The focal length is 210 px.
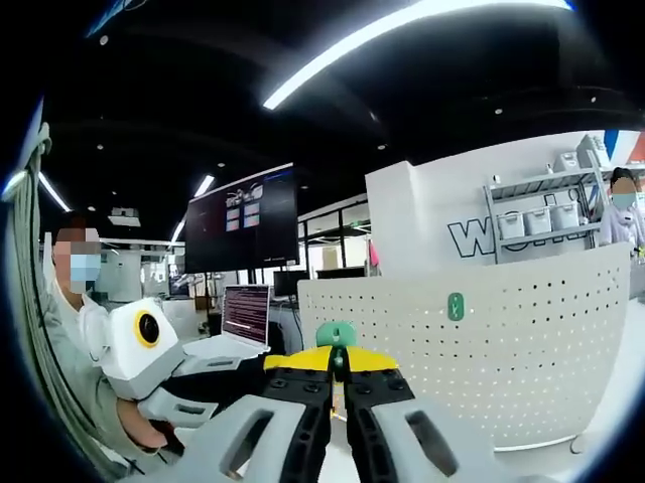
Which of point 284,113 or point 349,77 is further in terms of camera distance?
point 284,113

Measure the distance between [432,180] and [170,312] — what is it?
482.9cm

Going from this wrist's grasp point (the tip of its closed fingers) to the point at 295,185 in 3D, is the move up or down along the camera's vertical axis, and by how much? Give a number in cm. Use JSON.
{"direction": "up", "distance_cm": 26.4}

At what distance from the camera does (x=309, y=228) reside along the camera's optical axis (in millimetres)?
4969

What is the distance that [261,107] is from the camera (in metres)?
1.460

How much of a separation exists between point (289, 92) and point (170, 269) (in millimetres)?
4875

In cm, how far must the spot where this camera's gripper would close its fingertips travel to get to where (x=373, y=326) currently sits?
27.1

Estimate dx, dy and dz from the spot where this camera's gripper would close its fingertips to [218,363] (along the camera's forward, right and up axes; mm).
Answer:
(7, -104, -38)

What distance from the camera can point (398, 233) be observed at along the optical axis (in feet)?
8.921

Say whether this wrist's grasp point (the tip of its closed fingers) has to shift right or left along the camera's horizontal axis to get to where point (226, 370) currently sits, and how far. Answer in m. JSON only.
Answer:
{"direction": "left", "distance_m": 0.091}

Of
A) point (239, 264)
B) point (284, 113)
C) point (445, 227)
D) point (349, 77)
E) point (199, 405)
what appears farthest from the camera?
point (445, 227)

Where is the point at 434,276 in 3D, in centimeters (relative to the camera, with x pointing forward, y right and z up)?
(30.4, 15.6, -4.4)

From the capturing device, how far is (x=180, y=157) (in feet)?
7.058

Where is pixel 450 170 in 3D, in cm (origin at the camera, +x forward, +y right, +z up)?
(243.4, 157.6, 104.4)

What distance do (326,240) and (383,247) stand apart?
6.370 ft

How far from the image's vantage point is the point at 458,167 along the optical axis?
236.5 centimetres

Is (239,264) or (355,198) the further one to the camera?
(355,198)

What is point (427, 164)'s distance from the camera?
105.43 inches

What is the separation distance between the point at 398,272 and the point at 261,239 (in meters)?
2.300

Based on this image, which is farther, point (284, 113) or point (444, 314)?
point (284, 113)

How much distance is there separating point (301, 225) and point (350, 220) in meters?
1.473

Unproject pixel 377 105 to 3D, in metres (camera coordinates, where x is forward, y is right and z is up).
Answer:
(2.001, 0.495, 1.628)

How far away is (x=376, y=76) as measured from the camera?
1.613 metres

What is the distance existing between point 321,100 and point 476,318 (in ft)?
7.807

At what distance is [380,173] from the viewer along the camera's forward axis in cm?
295.0

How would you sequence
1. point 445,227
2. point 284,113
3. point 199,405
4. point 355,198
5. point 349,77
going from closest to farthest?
1. point 199,405
2. point 349,77
3. point 284,113
4. point 445,227
5. point 355,198

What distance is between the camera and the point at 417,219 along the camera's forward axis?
8.376 ft
